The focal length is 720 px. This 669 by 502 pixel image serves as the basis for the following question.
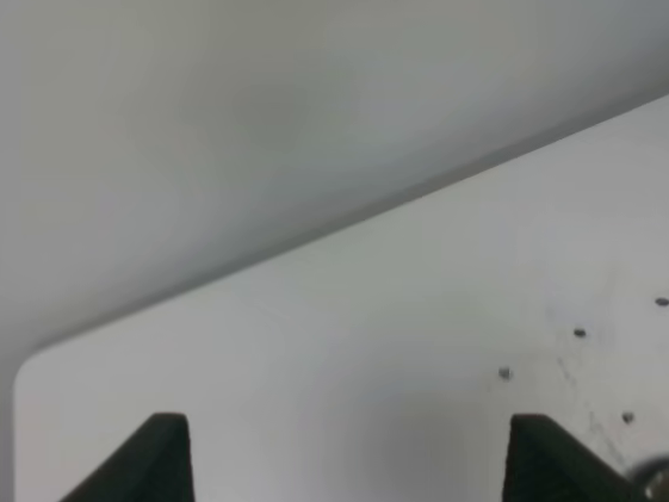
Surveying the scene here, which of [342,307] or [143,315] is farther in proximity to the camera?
[143,315]

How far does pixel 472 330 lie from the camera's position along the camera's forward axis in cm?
57.6

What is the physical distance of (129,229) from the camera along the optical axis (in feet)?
2.019

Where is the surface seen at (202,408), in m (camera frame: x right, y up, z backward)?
(-0.110, -0.130, -0.598)

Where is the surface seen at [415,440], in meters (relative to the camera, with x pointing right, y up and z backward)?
(0.059, -0.139, -0.530)

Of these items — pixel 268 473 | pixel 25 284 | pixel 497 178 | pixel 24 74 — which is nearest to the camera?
pixel 24 74

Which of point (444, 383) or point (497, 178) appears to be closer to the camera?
point (444, 383)

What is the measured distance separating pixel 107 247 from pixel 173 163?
103 millimetres

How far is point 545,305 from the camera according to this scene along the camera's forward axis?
573 mm

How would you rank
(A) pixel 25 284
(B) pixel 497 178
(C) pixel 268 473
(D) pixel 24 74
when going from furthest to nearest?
(B) pixel 497 178
(A) pixel 25 284
(C) pixel 268 473
(D) pixel 24 74

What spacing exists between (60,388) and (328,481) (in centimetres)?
28.0

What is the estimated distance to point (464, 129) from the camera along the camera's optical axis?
2.248 ft

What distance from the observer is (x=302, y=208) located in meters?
0.679

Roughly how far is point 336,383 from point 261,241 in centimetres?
17.7

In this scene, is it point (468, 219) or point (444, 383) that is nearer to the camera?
point (444, 383)

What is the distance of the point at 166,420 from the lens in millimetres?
115

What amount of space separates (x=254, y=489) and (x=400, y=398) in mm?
128

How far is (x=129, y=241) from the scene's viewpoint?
24.67 inches

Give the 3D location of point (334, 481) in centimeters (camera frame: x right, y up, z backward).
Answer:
(0.0, -16.8, -52.6)

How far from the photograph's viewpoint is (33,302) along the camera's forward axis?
0.639m

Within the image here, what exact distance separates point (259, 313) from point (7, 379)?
26.2cm

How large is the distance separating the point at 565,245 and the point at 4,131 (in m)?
0.438

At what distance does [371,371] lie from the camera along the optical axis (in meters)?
0.577
